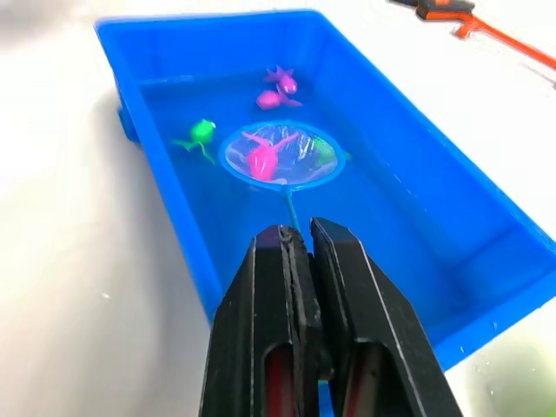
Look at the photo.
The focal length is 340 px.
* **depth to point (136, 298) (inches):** 8.2
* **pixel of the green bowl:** Not in this picture
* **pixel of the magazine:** Not in this picture
